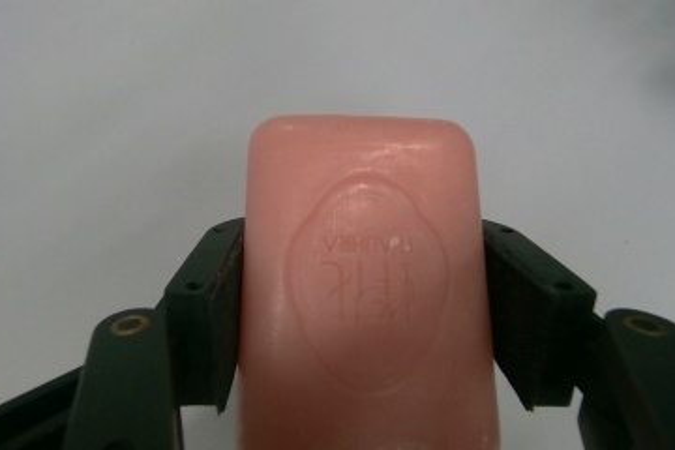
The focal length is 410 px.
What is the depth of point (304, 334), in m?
0.077
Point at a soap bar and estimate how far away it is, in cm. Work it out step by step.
Position in the image: (366, 364)
Edges: (244, 283), (484, 283)
Size in the image = 484 − 244 = 240 px
Real size ≈ 4.8 cm
Depth = focal length × real size ÷ size in the image = 410 × 4.8 ÷ 240 = 8.2 cm
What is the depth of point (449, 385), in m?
0.076
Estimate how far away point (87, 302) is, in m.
0.129
